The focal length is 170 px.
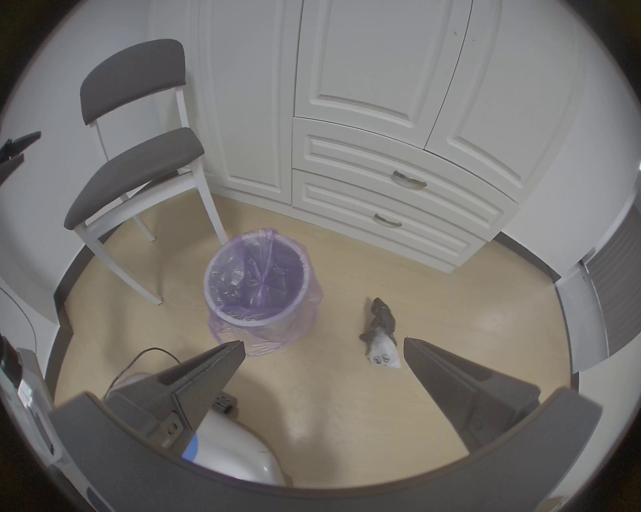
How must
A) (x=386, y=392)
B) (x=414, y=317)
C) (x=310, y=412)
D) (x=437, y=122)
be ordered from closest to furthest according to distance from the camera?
(x=437, y=122) < (x=310, y=412) < (x=386, y=392) < (x=414, y=317)

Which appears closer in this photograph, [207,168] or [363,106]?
[363,106]

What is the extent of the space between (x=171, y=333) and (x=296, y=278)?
491mm

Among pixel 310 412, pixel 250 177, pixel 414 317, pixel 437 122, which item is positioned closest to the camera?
pixel 437 122

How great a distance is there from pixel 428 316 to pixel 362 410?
0.415 metres

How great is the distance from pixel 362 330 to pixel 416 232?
415mm

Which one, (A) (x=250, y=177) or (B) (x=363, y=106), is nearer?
(B) (x=363, y=106)

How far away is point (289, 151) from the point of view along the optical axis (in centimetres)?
54.3

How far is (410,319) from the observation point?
22.58 inches

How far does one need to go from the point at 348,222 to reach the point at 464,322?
2.190 ft

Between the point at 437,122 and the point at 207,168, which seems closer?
the point at 437,122

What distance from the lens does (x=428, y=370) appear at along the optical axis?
6.6cm

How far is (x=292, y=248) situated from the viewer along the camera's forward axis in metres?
0.405

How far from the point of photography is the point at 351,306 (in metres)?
0.585

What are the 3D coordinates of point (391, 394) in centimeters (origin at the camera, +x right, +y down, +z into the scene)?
(21.7, 42.0, 42.1)

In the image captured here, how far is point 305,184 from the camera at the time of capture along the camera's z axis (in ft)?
2.079

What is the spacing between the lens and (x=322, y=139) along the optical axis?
0.476m

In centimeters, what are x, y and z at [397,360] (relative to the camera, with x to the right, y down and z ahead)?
(21.1, 28.6, 41.1)

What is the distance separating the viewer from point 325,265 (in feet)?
2.208

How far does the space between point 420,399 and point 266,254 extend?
2.146 feet

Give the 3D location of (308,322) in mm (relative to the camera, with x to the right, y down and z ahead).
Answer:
(-29, 162, 410)

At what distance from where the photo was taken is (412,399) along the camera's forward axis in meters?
0.410

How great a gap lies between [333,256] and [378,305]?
279mm
